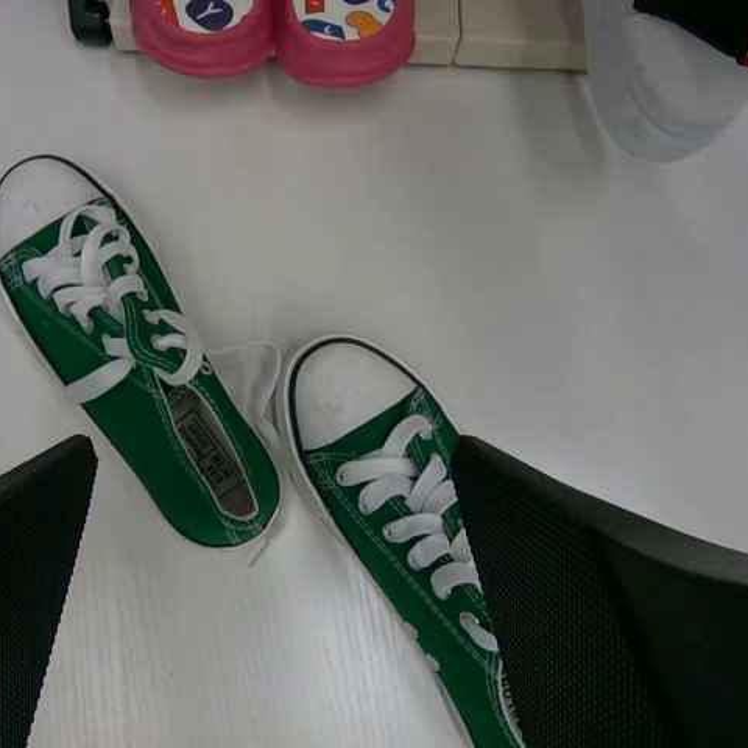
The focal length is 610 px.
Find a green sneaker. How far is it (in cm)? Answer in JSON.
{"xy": [89, 295], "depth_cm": 30.3}
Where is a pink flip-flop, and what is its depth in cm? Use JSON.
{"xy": [332, 42], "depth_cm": 34.0}
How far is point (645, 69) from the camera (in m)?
0.305
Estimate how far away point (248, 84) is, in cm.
41.0
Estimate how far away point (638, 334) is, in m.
0.373
